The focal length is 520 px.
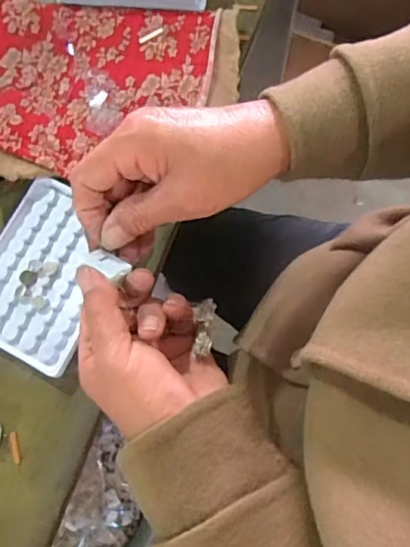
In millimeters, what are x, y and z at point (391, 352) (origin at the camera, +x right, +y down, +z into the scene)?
(82, 34, 229)

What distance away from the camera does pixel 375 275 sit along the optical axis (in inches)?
9.77

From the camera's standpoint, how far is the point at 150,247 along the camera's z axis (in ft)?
1.107

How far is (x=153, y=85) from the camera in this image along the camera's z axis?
1.377ft

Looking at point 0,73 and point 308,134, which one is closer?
point 308,134

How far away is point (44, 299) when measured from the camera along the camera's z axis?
384 mm

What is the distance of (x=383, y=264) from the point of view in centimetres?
24.7

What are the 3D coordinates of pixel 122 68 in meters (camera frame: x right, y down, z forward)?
(-0.069, -0.170, 0.428)

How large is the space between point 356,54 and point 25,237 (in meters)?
0.265

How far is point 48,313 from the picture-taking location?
38.3 centimetres

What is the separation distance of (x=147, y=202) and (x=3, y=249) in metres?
0.165

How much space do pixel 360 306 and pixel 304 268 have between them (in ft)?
0.636

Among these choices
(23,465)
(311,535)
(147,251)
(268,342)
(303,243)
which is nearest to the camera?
(311,535)

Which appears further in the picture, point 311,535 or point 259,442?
point 259,442

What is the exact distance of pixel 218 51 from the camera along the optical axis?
421 mm

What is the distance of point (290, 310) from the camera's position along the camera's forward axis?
1.345ft

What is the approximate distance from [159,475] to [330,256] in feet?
0.760

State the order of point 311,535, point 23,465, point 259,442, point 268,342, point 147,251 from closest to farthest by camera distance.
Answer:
point 311,535 → point 259,442 → point 147,251 → point 23,465 → point 268,342

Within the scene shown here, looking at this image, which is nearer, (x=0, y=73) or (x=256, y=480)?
(x=256, y=480)

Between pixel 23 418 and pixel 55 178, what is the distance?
18.3cm

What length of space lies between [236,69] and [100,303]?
0.243 metres

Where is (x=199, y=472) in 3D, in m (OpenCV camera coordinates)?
(-0.003, 0.098, 0.257)

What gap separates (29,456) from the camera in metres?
0.374
